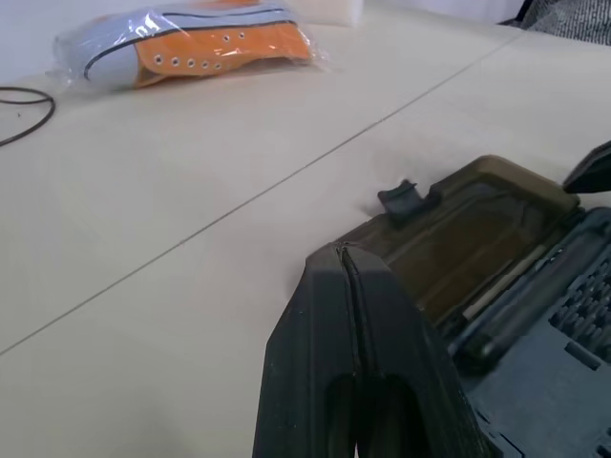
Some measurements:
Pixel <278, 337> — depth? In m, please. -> 0.066 metres
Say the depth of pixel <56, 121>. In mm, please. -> 380 millimetres
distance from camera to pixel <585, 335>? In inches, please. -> 7.3 inches
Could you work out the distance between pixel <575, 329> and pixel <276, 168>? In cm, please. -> 22.6 centimetres
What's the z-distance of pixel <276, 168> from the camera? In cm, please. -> 31.2 centimetres
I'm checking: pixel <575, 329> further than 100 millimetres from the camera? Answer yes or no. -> yes
